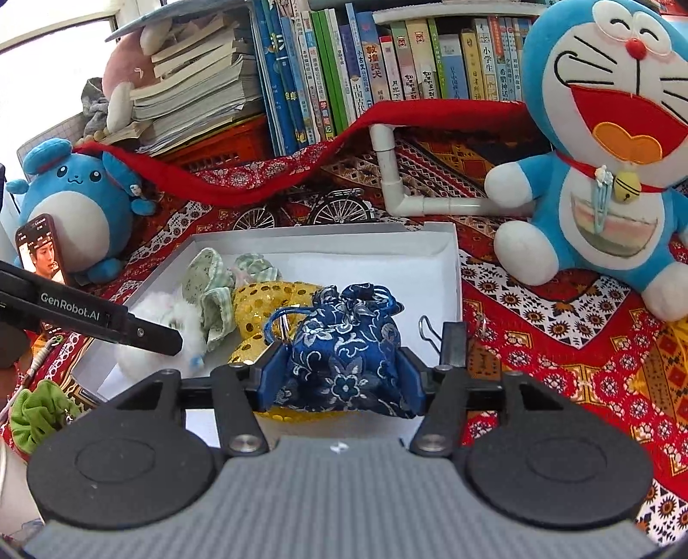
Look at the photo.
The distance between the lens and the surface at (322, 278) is 11.6 inches.
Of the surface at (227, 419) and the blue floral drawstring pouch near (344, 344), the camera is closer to the surface at (227, 419).
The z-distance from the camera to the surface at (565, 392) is 5.9 inches.
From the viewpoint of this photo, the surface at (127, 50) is 12.2 inches away.
